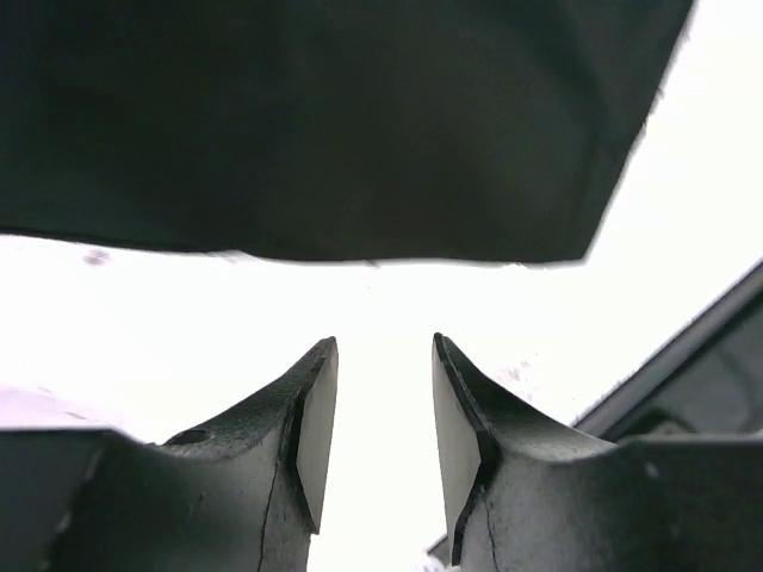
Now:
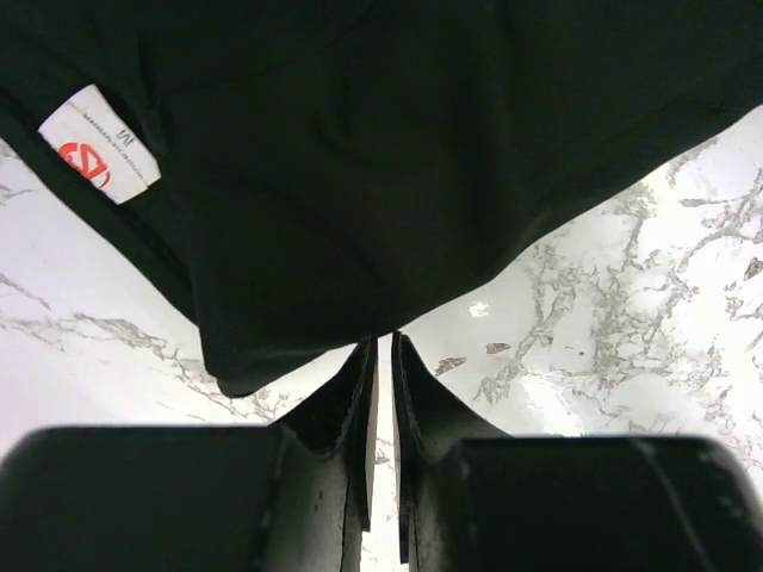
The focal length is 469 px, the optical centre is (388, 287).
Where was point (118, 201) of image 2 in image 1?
out of view
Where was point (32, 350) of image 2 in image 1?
out of view
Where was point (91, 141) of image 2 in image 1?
out of view
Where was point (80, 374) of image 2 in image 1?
out of view
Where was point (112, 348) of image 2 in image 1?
out of view
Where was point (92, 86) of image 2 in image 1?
out of view
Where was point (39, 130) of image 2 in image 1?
out of view
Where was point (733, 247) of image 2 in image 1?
out of view
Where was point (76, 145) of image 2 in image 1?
out of view
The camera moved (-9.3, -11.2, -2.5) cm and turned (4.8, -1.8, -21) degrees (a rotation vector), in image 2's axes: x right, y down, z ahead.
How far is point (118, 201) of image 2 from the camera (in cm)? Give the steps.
In image 1: out of view, so can't triangulate
Depth ~ 15.2 cm
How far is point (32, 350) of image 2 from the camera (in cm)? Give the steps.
In image 1: out of view, so can't triangulate
Depth ~ 18.5 cm
